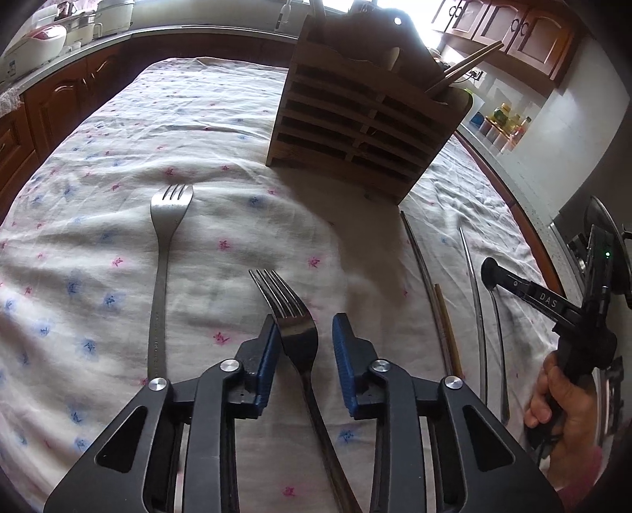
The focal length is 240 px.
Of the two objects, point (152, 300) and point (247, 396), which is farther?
point (152, 300)

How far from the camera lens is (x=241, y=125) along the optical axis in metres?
0.23

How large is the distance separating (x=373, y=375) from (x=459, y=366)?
122 mm

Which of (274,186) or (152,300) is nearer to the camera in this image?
(152,300)

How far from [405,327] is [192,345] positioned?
0.13 m

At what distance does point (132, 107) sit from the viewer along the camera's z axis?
21.1 cm

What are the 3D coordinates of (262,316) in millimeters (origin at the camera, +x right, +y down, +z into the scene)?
(-22, 31, 129)

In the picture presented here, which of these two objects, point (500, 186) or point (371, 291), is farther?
point (500, 186)

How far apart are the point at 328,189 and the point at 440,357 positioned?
0.545ft

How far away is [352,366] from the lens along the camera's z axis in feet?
0.27

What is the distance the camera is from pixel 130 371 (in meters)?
0.09

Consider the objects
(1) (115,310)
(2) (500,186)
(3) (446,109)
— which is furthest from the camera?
(2) (500,186)

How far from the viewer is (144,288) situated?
0.11 meters

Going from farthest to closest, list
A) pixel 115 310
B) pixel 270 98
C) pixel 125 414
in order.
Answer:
pixel 270 98 > pixel 115 310 > pixel 125 414

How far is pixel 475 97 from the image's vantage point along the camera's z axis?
0.81 m

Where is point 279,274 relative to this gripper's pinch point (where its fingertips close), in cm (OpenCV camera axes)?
(-1.5, -2.6, 1.6)

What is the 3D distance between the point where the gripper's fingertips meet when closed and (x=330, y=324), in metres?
0.02

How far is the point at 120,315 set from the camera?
101mm

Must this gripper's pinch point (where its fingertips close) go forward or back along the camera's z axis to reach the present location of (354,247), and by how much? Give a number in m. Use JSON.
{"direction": "forward", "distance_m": 0.048}

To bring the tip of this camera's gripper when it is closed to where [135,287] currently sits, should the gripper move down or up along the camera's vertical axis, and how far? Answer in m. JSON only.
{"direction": "up", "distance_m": 0.019}

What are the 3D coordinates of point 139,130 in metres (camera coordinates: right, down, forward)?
(-0.174, -0.136, 0.187)

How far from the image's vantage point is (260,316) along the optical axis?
128mm

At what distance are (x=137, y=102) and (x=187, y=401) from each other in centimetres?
35.9

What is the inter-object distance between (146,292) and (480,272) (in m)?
0.31

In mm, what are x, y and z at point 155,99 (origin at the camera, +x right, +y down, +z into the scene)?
(-203, -217, 232)

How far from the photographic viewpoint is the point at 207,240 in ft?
0.47

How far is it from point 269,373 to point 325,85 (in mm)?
182
